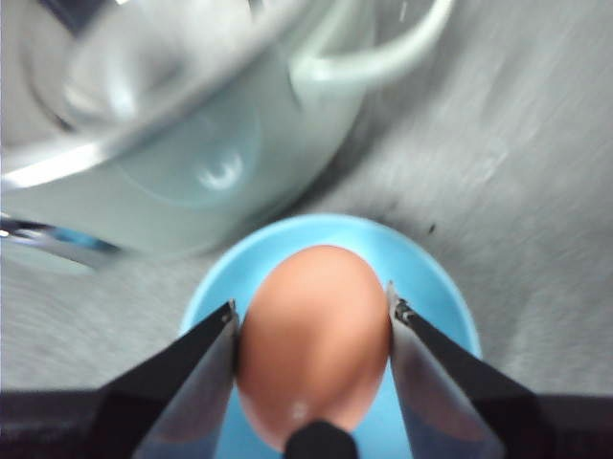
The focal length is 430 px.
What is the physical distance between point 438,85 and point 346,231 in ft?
0.40

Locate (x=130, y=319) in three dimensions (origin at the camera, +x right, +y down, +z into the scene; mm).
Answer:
(-103, 52, 243)

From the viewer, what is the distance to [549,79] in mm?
247

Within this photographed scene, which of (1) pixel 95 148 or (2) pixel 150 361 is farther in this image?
(1) pixel 95 148

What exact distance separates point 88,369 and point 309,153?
17.3cm

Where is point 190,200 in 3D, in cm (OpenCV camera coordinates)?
(-4.5, -1.0, 15.6)

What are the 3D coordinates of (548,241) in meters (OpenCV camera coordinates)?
(0.123, 0.007, 0.228)

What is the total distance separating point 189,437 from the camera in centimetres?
8.9

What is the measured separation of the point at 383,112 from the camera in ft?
0.83

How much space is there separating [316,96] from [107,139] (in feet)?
0.22

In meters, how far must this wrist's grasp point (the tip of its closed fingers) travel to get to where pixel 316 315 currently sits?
0.03

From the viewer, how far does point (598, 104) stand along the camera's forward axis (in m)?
0.24

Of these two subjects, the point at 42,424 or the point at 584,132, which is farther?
the point at 584,132

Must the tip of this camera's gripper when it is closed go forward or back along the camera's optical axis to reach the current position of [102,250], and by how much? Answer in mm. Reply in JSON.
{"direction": "forward", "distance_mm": 31}

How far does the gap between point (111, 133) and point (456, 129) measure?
191 millimetres

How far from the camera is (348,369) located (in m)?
0.10

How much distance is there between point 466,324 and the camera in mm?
170

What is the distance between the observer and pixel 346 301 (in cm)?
11.0

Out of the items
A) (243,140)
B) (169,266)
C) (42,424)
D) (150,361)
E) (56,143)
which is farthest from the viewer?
(169,266)

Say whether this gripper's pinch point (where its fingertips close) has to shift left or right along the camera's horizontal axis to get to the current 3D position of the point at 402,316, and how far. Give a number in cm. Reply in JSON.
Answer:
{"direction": "right", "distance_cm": 2.4}

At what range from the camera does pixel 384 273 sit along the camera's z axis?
20.5 cm

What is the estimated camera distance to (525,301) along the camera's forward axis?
22.3 cm

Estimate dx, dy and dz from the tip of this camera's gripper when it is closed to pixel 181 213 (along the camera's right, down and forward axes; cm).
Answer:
(-5.0, -3.1, 2.9)

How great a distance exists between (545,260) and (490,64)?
11.7 centimetres

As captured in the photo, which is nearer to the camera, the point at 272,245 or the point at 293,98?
the point at 293,98

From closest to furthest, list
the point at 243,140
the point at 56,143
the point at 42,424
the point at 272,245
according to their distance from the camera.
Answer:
the point at 42,424 → the point at 56,143 → the point at 243,140 → the point at 272,245

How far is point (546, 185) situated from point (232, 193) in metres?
0.17
